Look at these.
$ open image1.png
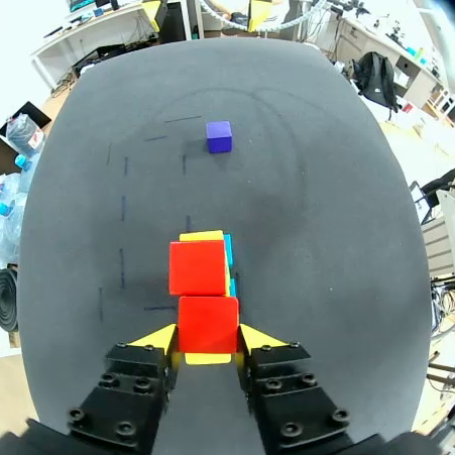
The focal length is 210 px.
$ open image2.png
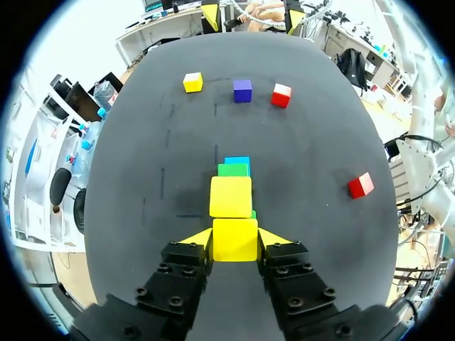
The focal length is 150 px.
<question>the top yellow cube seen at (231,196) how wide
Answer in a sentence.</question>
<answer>Side to side, the width of the top yellow cube seen at (231,196) is about 3.0 centimeters.</answer>
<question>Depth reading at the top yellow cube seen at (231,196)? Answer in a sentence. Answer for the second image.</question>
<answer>The range from the camera to the top yellow cube seen at (231,196) is 10.6 centimeters.</answer>
